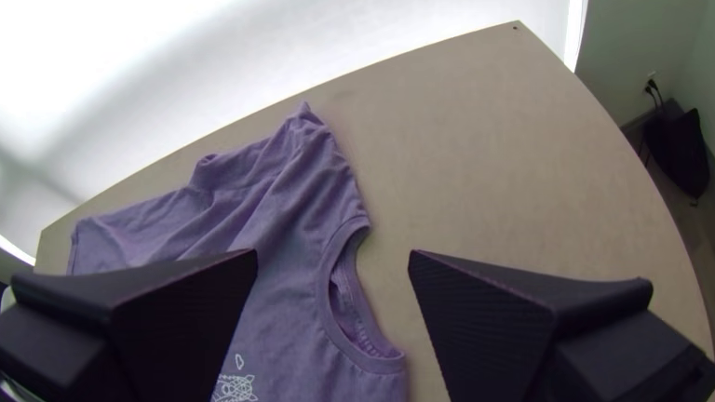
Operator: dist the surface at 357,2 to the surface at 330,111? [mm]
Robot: 192 mm
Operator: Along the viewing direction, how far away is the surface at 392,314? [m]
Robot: 0.282 m
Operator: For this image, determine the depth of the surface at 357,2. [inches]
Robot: 16.9 in
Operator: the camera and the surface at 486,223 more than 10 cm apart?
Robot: Yes
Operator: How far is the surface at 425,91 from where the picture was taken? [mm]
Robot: 389 mm
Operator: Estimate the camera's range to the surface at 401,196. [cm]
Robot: 33.3 cm
